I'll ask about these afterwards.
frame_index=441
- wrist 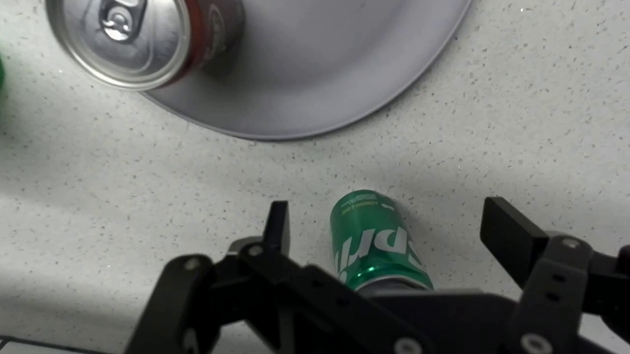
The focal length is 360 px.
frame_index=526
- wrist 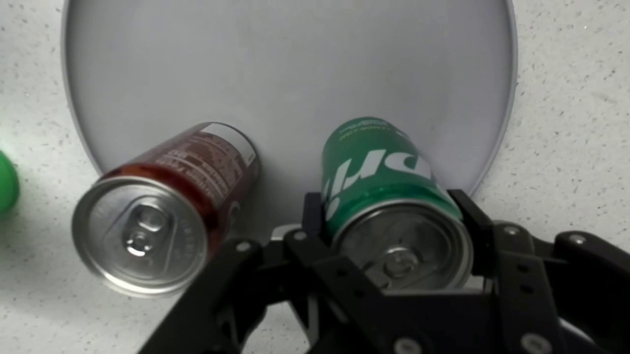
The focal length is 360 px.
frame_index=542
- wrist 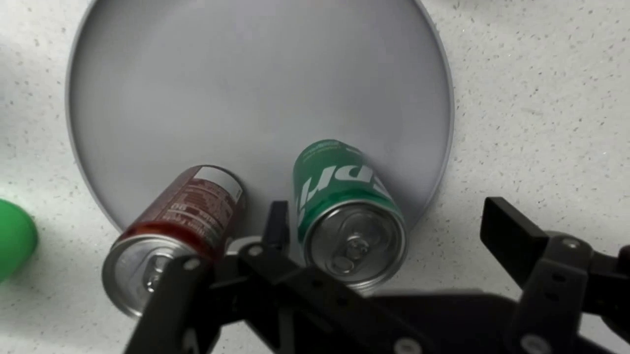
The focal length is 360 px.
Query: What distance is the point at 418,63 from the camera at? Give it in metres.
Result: 0.258 m
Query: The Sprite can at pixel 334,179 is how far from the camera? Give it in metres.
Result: 0.194 m
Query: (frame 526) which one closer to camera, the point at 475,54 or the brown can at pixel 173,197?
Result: The brown can at pixel 173,197
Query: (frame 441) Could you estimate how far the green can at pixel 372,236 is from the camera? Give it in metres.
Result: 0.230 m
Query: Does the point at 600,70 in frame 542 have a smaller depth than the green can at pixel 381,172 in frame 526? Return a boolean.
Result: False
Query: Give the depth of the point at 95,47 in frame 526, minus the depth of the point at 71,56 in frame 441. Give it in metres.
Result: 0.077 m
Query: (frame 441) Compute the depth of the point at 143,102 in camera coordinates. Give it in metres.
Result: 0.260 m
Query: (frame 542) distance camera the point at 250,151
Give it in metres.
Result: 0.273 m
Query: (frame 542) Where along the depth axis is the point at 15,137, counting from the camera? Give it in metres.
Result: 0.262 m
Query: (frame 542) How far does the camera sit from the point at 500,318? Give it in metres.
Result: 0.088 m
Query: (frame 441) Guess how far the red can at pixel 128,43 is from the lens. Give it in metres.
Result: 0.141 m
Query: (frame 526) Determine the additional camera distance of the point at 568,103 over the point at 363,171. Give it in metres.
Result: 0.088 m
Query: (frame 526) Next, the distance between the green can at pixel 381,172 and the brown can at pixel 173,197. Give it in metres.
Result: 0.081 m
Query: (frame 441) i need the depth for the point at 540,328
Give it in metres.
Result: 0.074 m
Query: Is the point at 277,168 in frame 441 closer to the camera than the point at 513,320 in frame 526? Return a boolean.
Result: False
